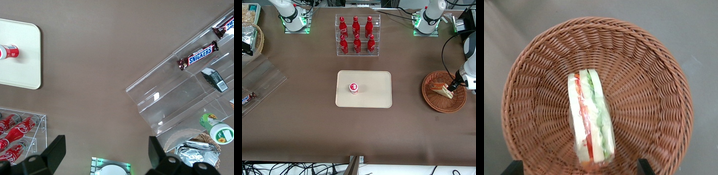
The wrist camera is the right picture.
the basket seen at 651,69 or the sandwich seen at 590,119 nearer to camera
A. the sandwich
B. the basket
A.
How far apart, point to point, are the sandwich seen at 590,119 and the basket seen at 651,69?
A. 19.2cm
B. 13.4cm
B.
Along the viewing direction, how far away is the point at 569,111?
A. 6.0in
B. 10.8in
B.
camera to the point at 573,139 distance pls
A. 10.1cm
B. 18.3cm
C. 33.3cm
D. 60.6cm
C.
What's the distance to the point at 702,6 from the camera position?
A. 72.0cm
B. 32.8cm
B.
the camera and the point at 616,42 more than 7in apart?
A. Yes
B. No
A.
